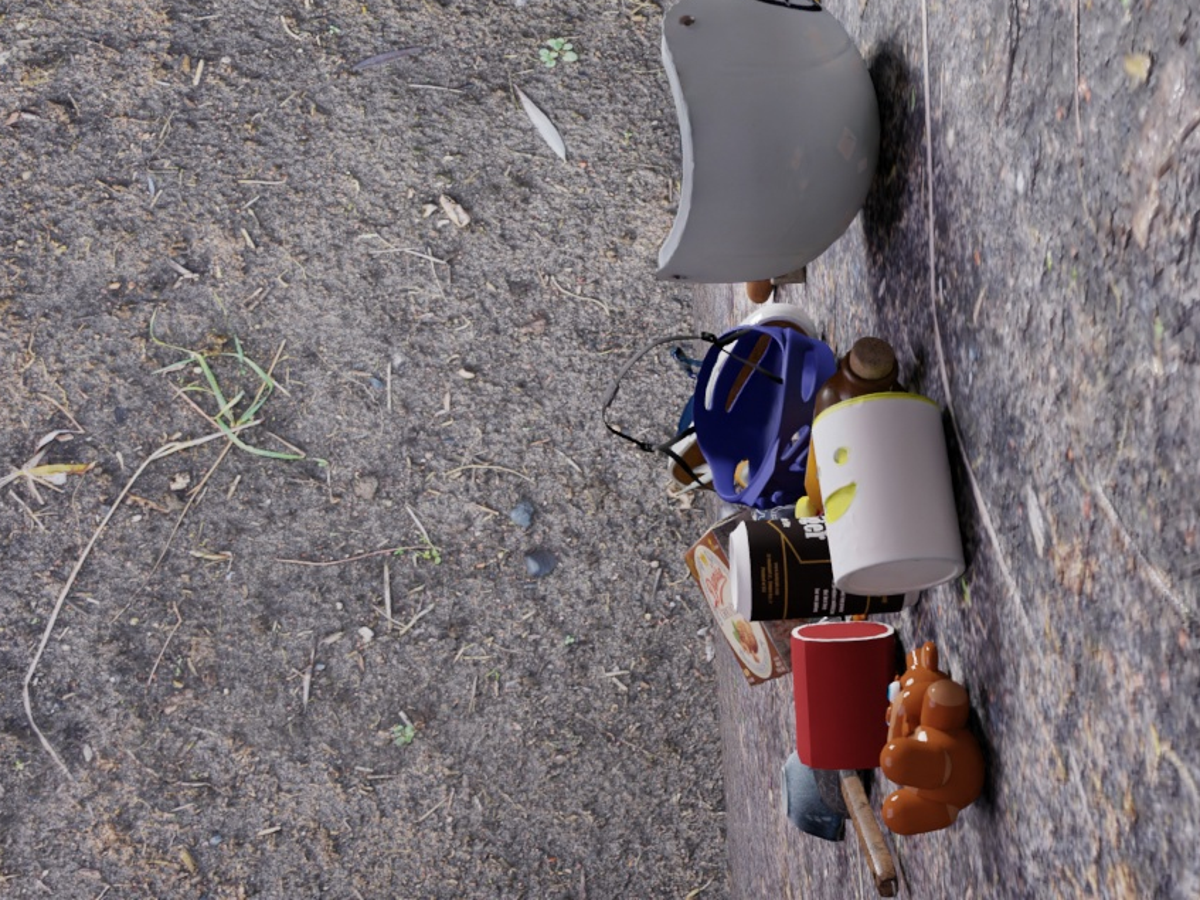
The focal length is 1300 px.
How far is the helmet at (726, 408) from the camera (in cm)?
115.8
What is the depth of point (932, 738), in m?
0.760
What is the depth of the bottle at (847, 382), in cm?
92.2
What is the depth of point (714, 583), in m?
1.175
